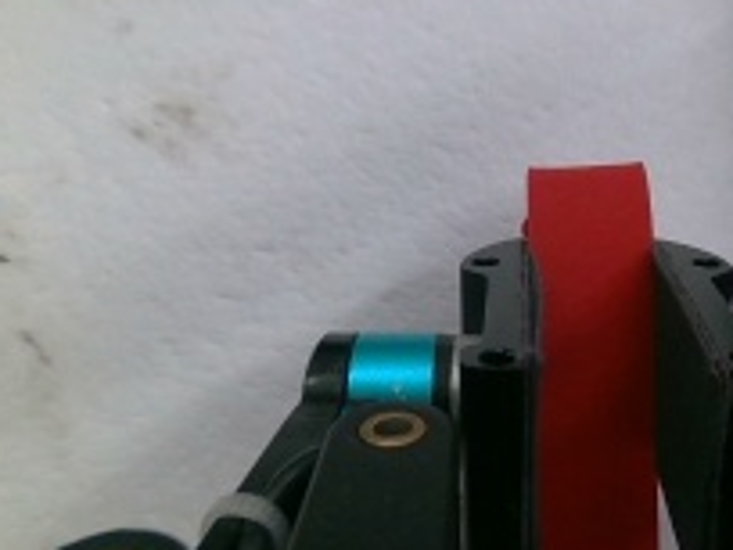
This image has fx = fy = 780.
camera depth of the red strap located at x=587, y=379: 8.7cm
Euclidean distance the point at x=522, y=70 to the red strap located at x=587, y=379: 6.6cm
nearer to lens (the point at x=389, y=375 / the point at x=522, y=70): The point at x=389, y=375
direct distance the point at x=382, y=328–the point at x=630, y=95: 5.9cm
distance from camera to the point at x=382, y=328: 12.5cm
depth reading for the point at x=630, y=95: 13.0cm
the point at x=379, y=307 or the point at x=220, y=541 farther away: The point at x=379, y=307
